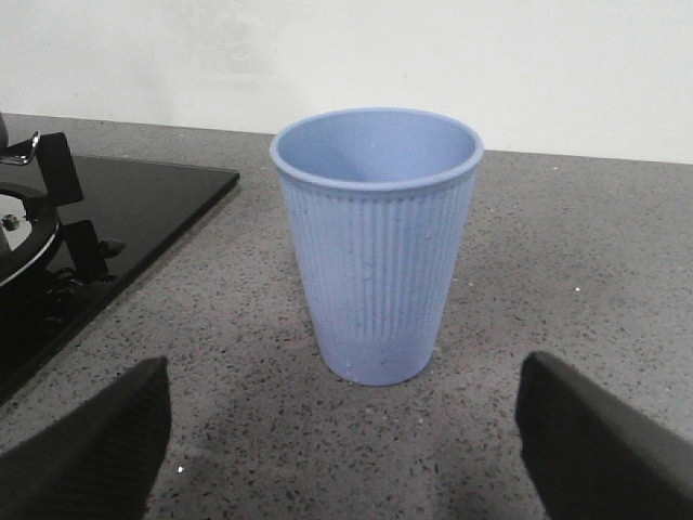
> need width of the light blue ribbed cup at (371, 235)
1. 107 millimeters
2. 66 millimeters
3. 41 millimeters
2. 66 millimeters
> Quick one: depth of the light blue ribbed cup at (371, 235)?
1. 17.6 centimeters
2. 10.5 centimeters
1. 17.6 centimeters
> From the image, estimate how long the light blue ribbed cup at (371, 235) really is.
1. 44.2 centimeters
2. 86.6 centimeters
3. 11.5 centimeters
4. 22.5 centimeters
3. 11.5 centimeters
